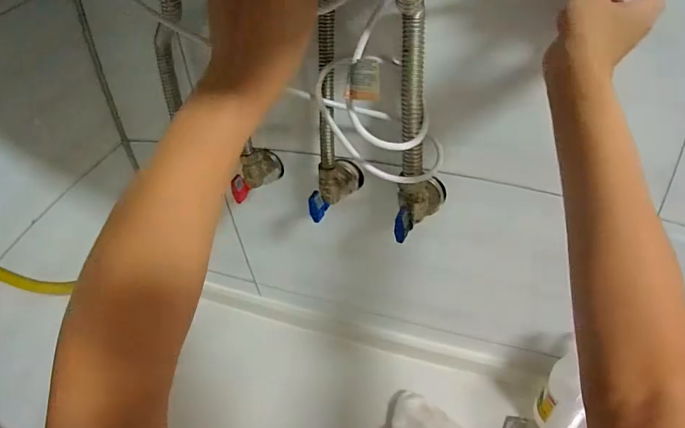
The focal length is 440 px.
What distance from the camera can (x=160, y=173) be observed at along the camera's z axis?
0.760 ft

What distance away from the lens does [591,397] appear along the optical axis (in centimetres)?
23.3

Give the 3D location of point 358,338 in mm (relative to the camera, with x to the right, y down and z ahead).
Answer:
(28, 215, 738)

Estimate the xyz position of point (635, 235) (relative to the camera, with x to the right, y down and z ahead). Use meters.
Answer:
(0.175, 0.008, 0.222)

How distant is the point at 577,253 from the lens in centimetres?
25.6

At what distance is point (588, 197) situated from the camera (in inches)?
9.46

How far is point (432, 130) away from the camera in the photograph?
0.457 m

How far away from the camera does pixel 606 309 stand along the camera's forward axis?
0.742 ft

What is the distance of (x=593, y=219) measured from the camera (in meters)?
0.237

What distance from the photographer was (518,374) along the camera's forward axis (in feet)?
2.114

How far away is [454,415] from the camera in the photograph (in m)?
0.732

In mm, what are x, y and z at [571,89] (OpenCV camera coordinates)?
(141, -83, 241)
